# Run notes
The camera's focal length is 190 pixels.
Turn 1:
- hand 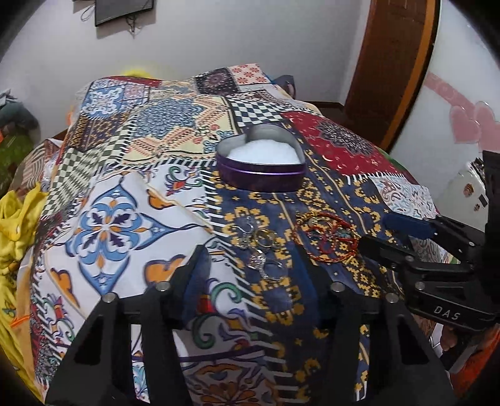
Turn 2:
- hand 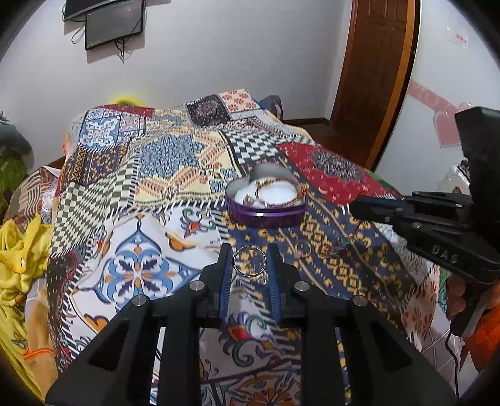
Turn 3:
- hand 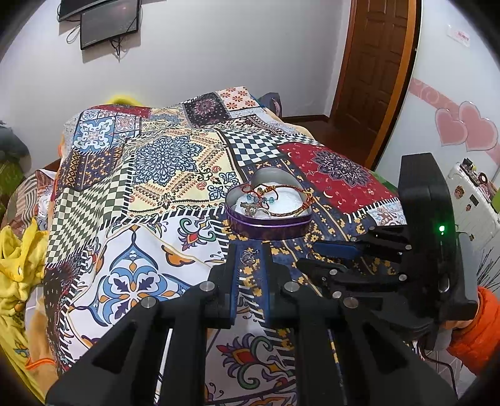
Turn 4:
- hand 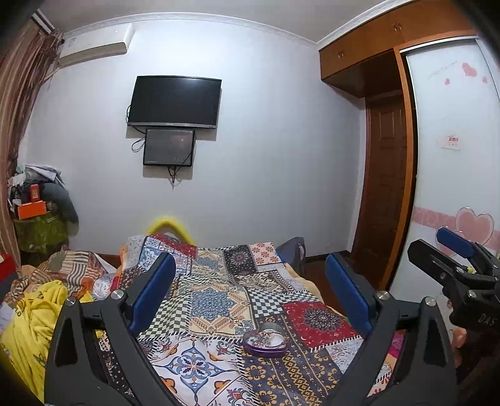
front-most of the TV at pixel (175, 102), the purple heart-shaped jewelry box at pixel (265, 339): the purple heart-shaped jewelry box
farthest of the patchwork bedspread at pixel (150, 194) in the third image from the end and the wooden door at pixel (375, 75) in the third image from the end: the wooden door
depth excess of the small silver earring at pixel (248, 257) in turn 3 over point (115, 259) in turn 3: 2.1 in
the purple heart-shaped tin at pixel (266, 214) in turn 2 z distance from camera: 8.4 in
